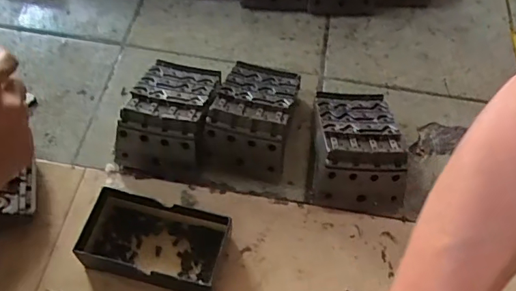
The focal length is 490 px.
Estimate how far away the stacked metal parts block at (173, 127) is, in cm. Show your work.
Opposite edges: (179, 64), (149, 174)
True span ≈ 12.4 cm
Apparent span = sqrt((179 - 149)^2 + (174 - 64)^2) = 114 px
Depth = focal length * true span / apparent span = 490 * 12.4 / 114 = 53.3 cm
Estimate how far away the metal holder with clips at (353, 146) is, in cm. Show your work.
Opposite edges: (360, 94), (360, 212)
True span ≈ 12.6 cm
Apparent span = 212 - 94 = 118 px
Depth = focal length * true span / apparent span = 490 * 12.6 / 118 = 52.3 cm
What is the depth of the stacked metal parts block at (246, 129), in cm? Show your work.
Opposite edges: (260, 66), (237, 173)
True span ≈ 12.0 cm
Apparent span = sqrt((260 - 237)^2 + (173 - 66)^2) = 109 px
Depth = focal length * true span / apparent span = 490 * 12.0 / 109 = 53.9 cm
